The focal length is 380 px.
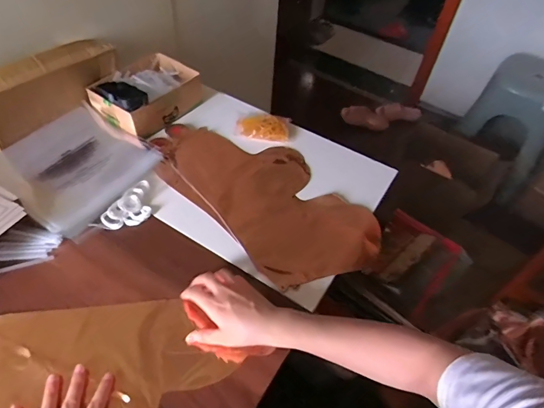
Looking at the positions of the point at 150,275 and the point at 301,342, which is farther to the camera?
the point at 150,275

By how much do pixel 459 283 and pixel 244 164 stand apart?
3.756 ft

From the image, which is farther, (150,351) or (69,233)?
(69,233)

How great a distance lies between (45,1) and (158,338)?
676mm

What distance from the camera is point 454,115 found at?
95.87 inches

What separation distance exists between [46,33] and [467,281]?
154.1cm

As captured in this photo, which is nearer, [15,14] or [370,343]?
[370,343]

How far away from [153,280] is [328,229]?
28.4cm

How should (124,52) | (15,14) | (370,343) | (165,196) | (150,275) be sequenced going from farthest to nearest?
(124,52) > (15,14) > (165,196) > (150,275) > (370,343)

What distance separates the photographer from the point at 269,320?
465 millimetres

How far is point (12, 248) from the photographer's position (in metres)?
0.561

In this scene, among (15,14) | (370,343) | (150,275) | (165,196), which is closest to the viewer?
(370,343)

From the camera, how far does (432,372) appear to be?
1.433 feet

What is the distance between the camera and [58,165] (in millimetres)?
653

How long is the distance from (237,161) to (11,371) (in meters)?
0.458

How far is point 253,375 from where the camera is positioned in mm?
473

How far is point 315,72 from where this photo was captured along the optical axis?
2546mm

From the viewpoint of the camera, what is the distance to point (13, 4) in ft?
2.317

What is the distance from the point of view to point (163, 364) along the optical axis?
1.558ft

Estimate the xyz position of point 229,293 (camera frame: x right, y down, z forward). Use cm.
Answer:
(-5.4, 11.3, 48.4)

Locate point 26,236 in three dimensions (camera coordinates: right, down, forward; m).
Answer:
(-0.370, 0.048, 0.572)

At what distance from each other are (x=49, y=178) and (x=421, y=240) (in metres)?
0.857

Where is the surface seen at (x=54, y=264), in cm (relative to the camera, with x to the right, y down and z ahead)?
(-31.4, 8.7, 54.9)
